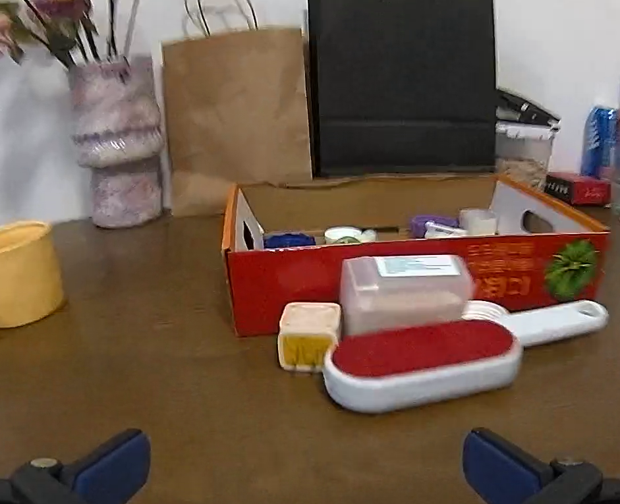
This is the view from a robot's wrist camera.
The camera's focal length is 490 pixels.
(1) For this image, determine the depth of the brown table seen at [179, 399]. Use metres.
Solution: 0.299 metres
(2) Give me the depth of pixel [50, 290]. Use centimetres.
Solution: 42.0 centimetres
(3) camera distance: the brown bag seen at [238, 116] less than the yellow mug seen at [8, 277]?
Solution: No
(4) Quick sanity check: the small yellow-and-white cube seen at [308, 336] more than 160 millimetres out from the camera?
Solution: Yes
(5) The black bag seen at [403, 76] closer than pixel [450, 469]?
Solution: No
